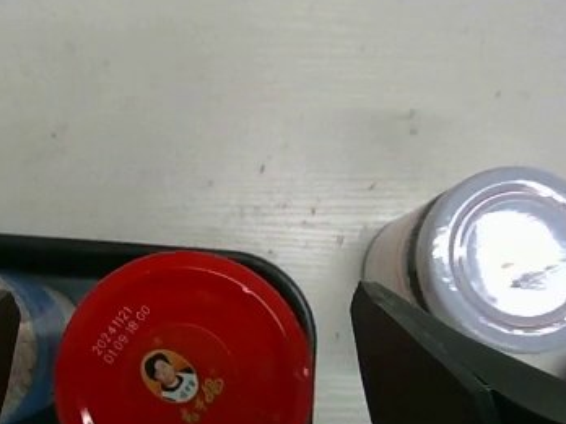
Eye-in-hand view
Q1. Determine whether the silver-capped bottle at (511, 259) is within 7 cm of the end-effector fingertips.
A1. no

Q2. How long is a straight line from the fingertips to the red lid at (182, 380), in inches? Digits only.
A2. 1.0

